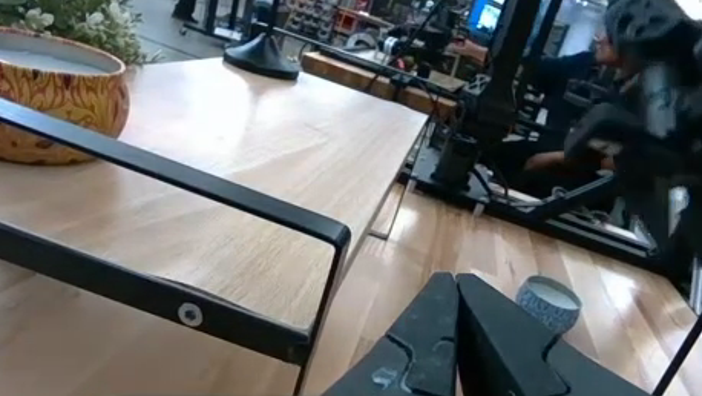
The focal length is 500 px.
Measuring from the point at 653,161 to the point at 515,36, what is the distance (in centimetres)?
35.0

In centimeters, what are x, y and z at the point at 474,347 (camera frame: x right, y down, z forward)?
(2.1, 2.5, 8.0)

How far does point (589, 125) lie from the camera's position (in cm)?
40.5

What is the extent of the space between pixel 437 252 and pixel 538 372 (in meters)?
0.522

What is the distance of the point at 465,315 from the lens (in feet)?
0.276

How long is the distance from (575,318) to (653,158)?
171mm

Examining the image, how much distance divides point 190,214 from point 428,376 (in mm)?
168

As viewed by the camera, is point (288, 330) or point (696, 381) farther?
point (696, 381)

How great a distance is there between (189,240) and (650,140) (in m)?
0.354

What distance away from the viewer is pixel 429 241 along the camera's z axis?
0.601 meters

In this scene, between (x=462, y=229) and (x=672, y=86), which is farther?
(x=462, y=229)

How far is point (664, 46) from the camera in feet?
1.285

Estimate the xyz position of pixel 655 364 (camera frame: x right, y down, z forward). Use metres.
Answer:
(0.313, 0.171, 0.470)

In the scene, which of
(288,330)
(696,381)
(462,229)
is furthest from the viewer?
(462,229)

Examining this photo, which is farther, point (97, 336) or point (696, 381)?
point (696, 381)

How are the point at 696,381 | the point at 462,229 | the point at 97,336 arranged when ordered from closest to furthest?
the point at 97,336 → the point at 696,381 → the point at 462,229

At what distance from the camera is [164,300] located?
6.49 inches

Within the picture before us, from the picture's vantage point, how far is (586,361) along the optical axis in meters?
0.063

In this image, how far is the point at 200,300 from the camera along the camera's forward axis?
0.533 ft

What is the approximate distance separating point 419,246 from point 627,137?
0.874 ft

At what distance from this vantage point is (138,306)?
0.167 metres

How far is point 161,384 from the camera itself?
27.9cm

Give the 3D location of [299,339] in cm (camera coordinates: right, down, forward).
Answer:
(-1.6, 4.5, 15.9)
